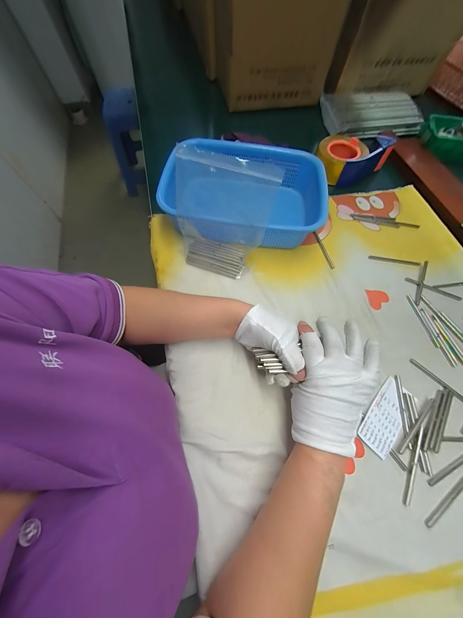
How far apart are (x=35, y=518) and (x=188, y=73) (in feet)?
4.758

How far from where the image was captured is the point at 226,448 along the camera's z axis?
0.884 feet

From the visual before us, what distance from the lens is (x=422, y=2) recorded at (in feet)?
1.431

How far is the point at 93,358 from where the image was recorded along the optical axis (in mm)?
210

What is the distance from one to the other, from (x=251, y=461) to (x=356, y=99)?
0.806m

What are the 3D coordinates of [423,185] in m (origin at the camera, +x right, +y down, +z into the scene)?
(0.410, -0.264, 0.458)

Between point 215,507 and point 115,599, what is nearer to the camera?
point 115,599

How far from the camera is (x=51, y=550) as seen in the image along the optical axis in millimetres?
131

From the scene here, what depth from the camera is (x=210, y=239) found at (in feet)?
1.271

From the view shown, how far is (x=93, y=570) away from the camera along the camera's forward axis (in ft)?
0.461

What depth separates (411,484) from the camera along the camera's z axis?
10.46 inches

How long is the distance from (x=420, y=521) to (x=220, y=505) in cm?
23.5

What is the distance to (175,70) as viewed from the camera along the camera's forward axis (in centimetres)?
95.2

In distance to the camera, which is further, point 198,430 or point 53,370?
point 198,430

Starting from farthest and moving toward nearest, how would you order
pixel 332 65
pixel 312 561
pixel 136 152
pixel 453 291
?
pixel 136 152
pixel 332 65
pixel 453 291
pixel 312 561

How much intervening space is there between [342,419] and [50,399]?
0.264m

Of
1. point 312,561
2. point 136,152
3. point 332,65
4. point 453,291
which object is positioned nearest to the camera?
point 312,561

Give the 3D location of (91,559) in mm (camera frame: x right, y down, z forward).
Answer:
(-94, 167, 143)

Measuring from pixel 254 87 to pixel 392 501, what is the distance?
80.9 centimetres

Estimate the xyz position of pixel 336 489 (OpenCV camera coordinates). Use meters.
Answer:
(0.102, 0.174, 0.207)

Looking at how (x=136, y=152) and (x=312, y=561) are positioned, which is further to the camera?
(x=136, y=152)

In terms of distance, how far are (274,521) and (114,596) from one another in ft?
0.445

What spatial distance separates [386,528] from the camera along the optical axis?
0.246 meters
